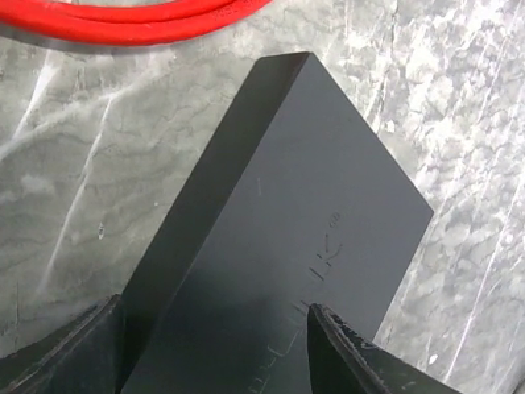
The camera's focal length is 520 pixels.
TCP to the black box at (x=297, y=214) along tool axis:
33 millimetres
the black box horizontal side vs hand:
right
